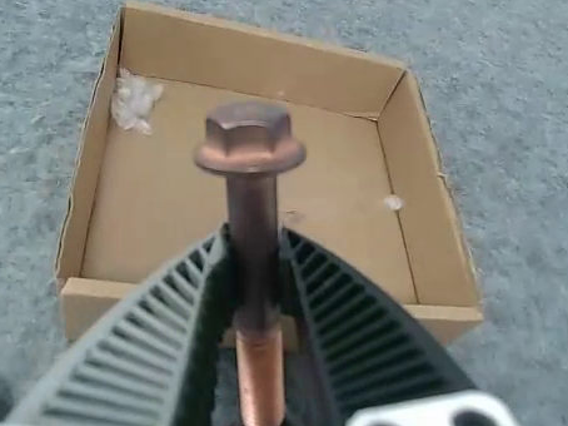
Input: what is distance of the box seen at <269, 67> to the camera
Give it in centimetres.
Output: 30.9 centimetres.
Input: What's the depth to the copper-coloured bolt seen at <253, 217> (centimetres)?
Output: 11.5 centimetres.
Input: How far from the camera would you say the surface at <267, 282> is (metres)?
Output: 0.125 metres.
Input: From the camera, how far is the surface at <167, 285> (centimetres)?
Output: 11.1 centimetres.
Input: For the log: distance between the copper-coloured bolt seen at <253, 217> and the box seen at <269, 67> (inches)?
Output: 8.3 inches.
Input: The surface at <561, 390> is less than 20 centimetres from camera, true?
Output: No.
